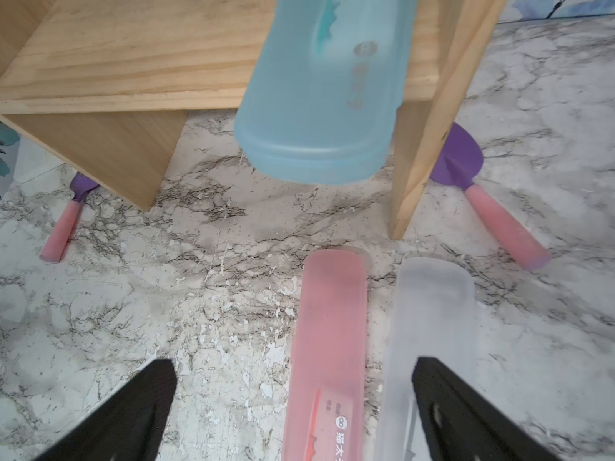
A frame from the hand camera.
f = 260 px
Query: Which side of the frame should the arm head for if it wants to touch the purple trowel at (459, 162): right or left?
Result: Right
Query: To protect a centred gripper from the purple trowel, on which side should a bumper pad go, right or left?
Result: Right
